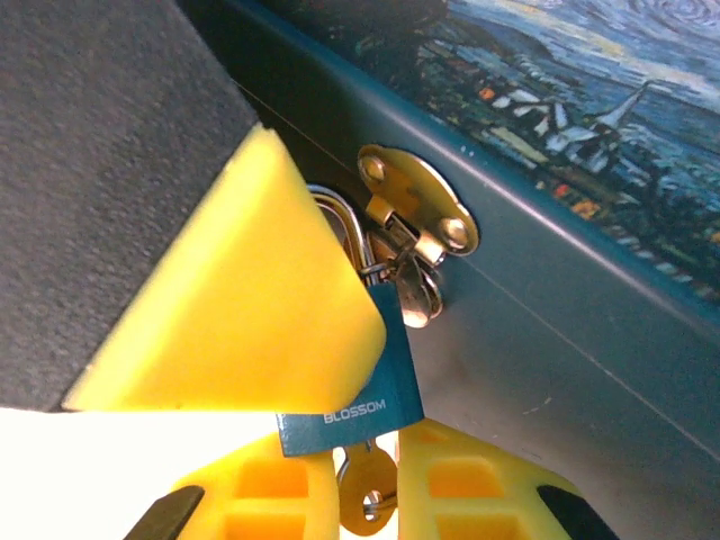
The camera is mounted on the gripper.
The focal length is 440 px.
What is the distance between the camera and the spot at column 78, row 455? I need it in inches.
About 8.3 in from the camera.

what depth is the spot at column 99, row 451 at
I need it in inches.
I'd say 8.2 in.

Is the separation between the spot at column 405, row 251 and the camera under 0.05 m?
no

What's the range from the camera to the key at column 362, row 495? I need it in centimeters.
The camera is 7.7 cm from the key at column 362, row 495.

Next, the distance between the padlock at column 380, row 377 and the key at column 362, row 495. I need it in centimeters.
Around 2.2 cm, point to point.

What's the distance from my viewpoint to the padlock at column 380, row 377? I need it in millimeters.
The padlock at column 380, row 377 sits about 74 mm away.

